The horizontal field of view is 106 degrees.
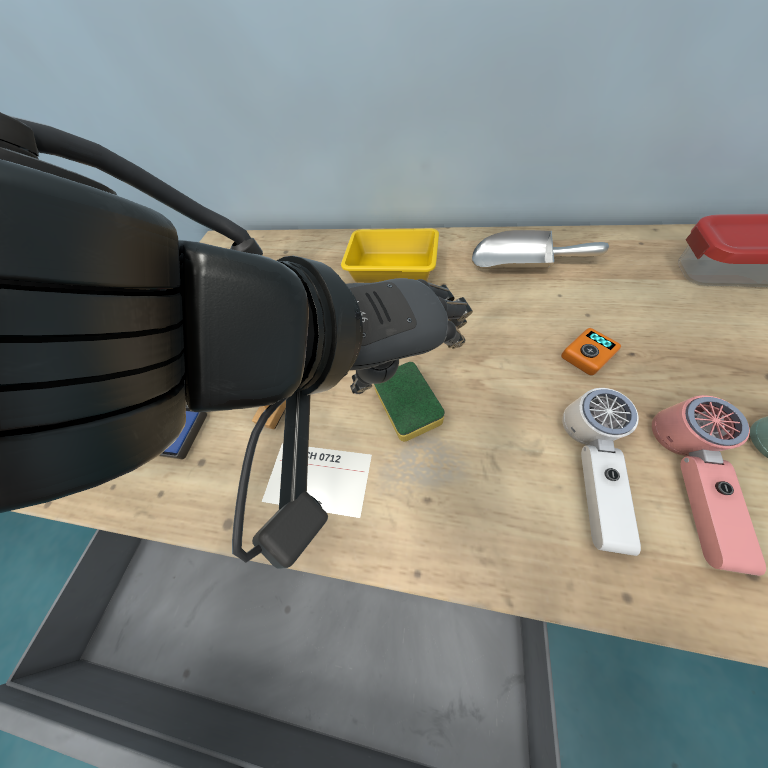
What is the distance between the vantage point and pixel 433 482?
34.5cm

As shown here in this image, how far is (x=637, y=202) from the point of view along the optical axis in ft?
1.710

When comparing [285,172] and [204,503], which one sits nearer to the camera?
[204,503]

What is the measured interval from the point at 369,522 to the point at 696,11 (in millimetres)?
728

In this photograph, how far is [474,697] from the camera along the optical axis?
0.355m

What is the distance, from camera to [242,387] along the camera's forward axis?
105mm

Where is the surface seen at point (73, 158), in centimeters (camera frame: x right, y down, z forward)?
(-7.9, -5.7, 7.3)

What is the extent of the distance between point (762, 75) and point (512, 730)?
2.927 ft

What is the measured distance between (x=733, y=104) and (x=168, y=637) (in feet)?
3.668

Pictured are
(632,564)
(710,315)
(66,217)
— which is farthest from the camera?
(710,315)

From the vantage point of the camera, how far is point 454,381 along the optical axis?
0.415m

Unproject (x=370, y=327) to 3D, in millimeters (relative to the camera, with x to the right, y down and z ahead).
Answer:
(-7, -30, 152)

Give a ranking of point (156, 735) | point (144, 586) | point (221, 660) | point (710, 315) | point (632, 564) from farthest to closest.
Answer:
point (144, 586) > point (710, 315) > point (221, 660) > point (156, 735) > point (632, 564)

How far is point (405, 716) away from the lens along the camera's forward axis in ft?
1.157

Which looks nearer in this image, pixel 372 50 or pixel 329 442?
pixel 329 442

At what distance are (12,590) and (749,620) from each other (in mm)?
2150

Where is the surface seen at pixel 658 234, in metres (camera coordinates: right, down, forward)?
(0.511, -0.278, 0.530)

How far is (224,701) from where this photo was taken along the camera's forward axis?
37.7cm

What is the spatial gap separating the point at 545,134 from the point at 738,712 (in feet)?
5.100

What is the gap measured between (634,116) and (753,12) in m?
0.117

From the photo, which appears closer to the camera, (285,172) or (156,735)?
(156,735)

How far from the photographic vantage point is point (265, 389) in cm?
10.9

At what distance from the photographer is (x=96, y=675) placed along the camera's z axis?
0.387 meters
